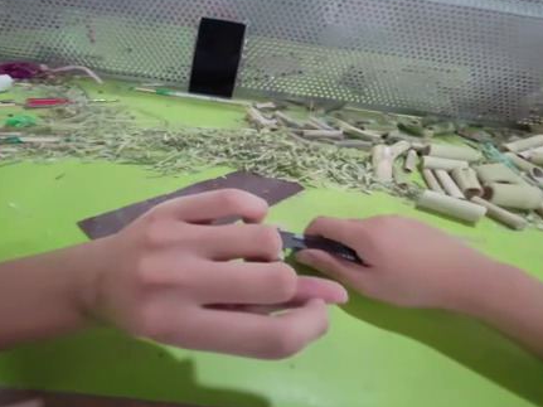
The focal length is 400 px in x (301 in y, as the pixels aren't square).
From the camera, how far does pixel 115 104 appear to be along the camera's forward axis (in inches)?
22.76

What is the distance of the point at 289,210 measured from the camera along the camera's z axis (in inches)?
15.96

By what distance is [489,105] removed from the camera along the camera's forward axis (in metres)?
0.78

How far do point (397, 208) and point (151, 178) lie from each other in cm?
27.2

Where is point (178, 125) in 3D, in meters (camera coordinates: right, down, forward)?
(-0.129, -0.143, 0.536)

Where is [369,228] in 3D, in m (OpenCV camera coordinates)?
(0.073, 0.023, 0.310)

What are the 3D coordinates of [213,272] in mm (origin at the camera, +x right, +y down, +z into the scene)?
(-22, 34, 162)

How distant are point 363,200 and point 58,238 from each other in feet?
0.99

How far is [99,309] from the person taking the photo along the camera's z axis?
0.676 feet

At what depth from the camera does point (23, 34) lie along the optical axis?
80.5cm

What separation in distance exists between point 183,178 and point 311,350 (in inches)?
9.87

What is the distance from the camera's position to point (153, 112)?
22.40 inches

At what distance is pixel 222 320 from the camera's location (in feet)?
0.51

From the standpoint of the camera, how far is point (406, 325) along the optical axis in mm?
312

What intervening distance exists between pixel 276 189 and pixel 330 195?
61 mm

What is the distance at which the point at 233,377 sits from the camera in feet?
0.85
